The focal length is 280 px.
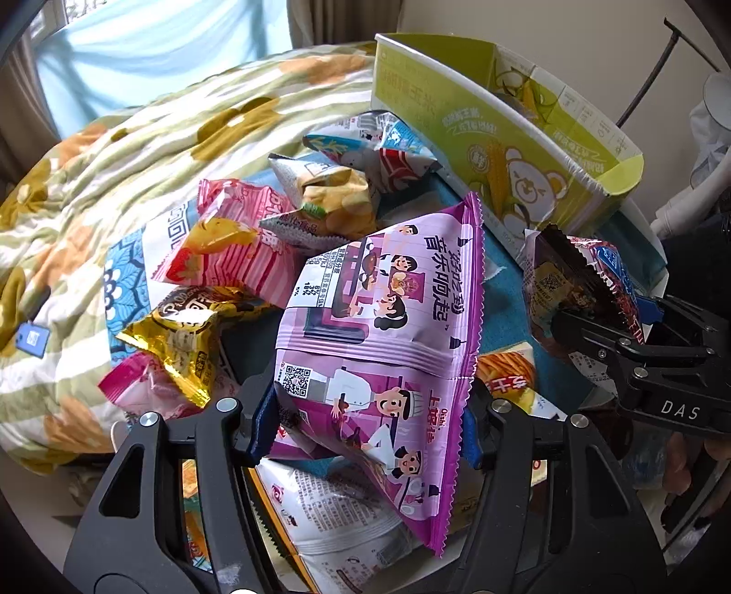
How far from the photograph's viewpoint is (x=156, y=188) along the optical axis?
0.506 metres

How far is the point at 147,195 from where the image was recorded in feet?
1.622

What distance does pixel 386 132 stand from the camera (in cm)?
21.9

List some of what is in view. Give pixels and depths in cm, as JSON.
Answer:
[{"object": "purple bag", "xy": [378, 328], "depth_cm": 8.5}]

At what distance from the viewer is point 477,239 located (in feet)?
0.346

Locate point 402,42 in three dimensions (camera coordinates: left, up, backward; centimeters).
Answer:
(-4.7, 29.5, -25.5)

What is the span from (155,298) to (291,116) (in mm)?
575

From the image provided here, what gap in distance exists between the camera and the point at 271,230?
0.579ft

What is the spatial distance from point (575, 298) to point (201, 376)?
20.6 centimetres

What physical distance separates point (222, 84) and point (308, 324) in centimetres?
99.8

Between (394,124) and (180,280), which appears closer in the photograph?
(180,280)

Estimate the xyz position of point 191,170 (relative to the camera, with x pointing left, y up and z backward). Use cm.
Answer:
(40.3, 25.3, -52.8)

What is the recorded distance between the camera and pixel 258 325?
0.210 m

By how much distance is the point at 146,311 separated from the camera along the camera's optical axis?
208 mm

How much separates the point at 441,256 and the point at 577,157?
39.2 cm

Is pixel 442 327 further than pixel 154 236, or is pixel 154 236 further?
pixel 154 236

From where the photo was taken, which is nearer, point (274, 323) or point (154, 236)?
point (274, 323)

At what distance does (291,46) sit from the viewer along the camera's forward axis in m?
0.942
